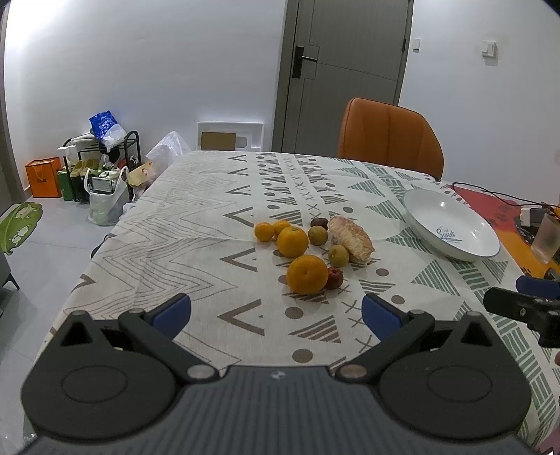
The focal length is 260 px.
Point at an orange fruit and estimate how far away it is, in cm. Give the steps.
Pixel: (308, 272)
Endpoints: (286, 274), (328, 274)
Span in pixels = 328 - 286 = 42 px
Real span ≈ 4.3 cm
Distance from the camera = focal length × real span / span in pixels = 260 × 4.3 / 42 = 26.6 cm
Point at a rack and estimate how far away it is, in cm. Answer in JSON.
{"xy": [131, 139], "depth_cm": 157.3}
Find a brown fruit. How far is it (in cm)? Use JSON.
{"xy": [335, 278], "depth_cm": 27.6}
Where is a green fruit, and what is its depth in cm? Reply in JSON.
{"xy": [339, 256], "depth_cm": 30.2}
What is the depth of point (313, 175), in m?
0.52
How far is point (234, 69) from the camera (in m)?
1.45
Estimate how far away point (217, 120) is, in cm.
164.3
